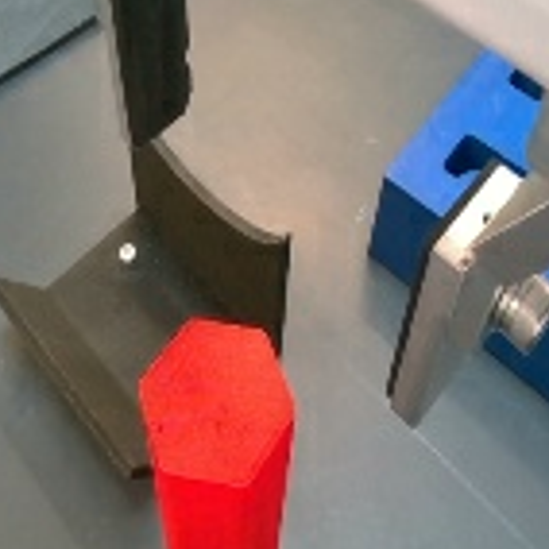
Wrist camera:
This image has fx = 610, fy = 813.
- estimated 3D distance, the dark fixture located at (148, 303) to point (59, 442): 78 millimeters
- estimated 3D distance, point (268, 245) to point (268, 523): 133 millimeters
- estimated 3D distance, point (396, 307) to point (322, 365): 56 millimeters
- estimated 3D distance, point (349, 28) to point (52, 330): 310 millimeters
